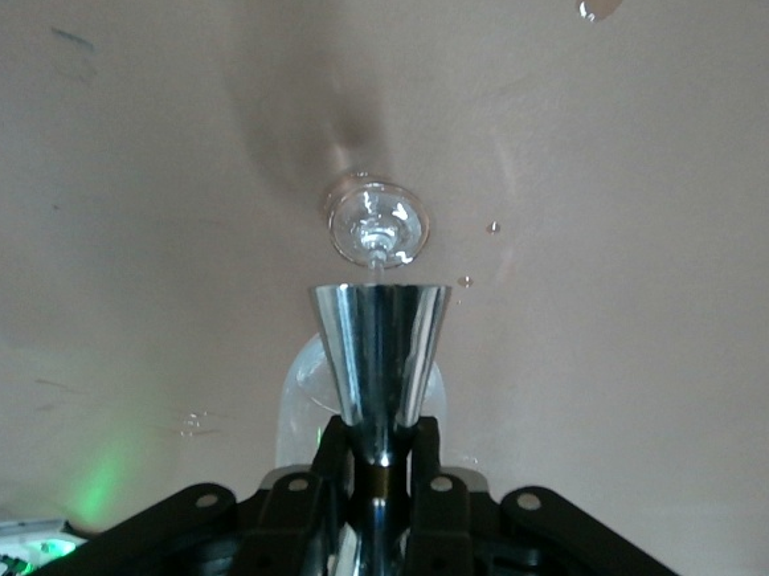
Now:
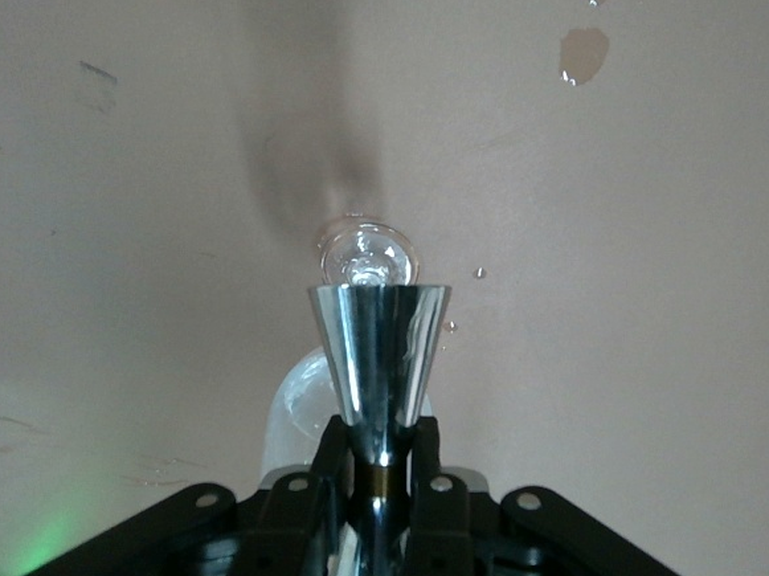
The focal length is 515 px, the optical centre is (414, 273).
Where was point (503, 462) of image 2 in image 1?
[524, 406]
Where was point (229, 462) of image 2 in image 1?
[257, 413]
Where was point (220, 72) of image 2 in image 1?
[202, 30]
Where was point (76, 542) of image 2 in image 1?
[125, 483]
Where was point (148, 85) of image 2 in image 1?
[128, 49]
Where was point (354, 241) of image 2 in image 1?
[360, 202]
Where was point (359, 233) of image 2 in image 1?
[365, 194]
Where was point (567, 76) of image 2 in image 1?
[585, 11]
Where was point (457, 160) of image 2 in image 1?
[465, 112]
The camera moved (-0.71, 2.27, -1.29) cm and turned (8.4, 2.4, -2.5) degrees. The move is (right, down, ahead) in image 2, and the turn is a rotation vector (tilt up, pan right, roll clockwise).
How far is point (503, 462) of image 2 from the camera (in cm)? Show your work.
In image 1: (524, 406)
Lens distortion: small
Without the rotation = (524, 406) rotated by (-8.4, -2.4, 2.5) degrees = (499, 493)
Shift in y = 493 - 462 = 31 px
Pixels from centre = 493 - 273 = 220 px
Depth = (focal length × move down - pixels from centre × move ahead) / shift = (515 × 2.27 - 220 × (-1.29)) / 31 = (1169.05 - (-283.8)) / 31 = 1452.85 / 31 = 46.9 cm
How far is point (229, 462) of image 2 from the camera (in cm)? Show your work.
In image 1: (257, 413)
Lens distortion: small
Without the rotation = (257, 413) rotated by (-8.4, -2.4, 2.5) degrees = (216, 493)
Shift in y = 493 - 462 = 31 px
Pixels from centre = 493 - 273 = 220 px
Depth = (focal length × move down - pixels from centre × move ahead) / shift = (515 × 2.27 - 220 × (-1.29)) / 31 = (1169.05 - (-283.8)) / 31 = 1452.85 / 31 = 46.9 cm
